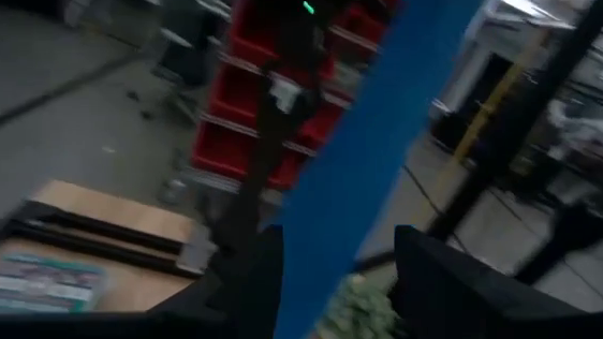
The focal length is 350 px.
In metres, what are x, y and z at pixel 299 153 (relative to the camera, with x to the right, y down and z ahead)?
(-0.008, -0.095, 2.149)

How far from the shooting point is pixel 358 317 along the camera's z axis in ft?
1.915

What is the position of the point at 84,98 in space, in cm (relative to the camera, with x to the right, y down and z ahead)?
(-176.7, -58.0, 286.5)

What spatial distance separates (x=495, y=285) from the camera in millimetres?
64

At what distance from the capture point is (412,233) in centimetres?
9.4

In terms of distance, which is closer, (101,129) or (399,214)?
(101,129)

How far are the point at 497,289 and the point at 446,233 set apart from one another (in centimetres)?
63.0

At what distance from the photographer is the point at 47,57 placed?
3247 mm

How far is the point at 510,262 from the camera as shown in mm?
3080

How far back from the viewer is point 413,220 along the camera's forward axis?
3.199 meters

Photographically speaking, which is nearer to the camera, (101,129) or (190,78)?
(101,129)

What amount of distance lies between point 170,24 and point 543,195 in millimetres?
4636

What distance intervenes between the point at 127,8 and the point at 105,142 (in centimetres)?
312.6

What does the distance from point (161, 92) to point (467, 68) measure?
156.00 inches

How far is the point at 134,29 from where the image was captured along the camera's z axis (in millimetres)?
4741

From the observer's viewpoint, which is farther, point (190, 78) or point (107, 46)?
point (107, 46)

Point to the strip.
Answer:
[356, 166]

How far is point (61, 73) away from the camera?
3.078m
